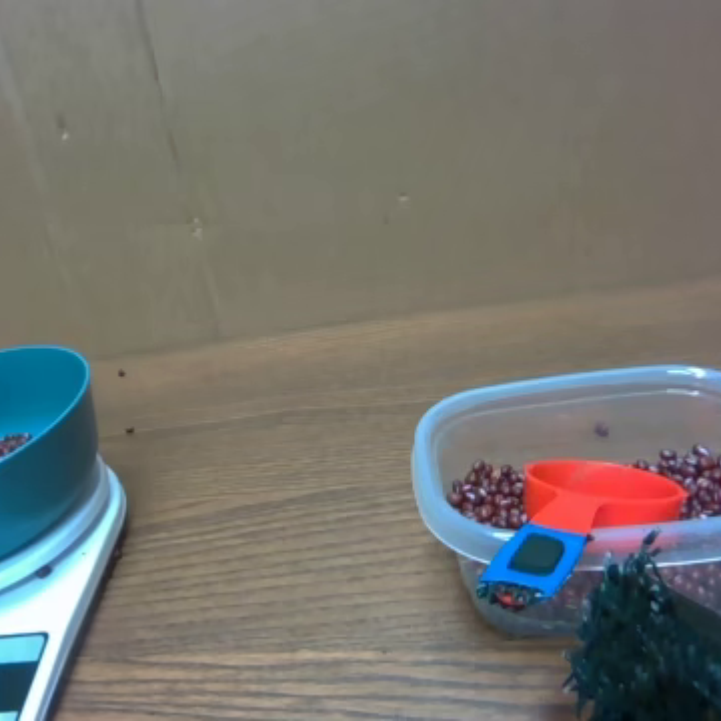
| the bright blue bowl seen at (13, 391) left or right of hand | Left. |
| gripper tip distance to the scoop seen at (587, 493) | 0.225m. |
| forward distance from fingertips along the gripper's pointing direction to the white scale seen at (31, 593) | 0.187m. |
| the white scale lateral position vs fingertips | 0.131m left. |
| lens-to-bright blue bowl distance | 0.448m. |
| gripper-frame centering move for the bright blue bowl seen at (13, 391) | 0.184m left, 0.136m down. |
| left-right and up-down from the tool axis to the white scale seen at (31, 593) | 0.131m left, 0.185m down. |
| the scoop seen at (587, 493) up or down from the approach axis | Down. |
